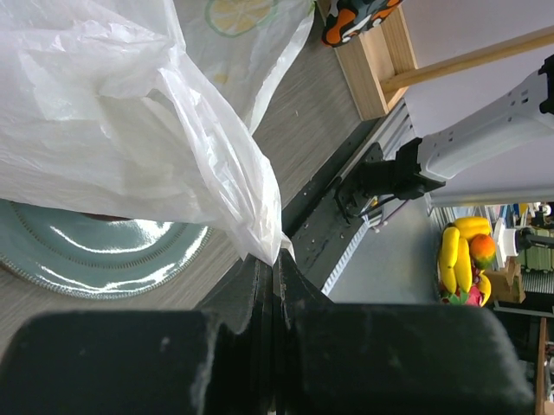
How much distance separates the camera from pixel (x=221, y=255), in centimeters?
39.9
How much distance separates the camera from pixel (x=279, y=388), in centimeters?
6.4
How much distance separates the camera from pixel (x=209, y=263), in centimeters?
38.6
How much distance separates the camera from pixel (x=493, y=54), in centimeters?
55.6
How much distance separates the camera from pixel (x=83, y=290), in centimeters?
27.7
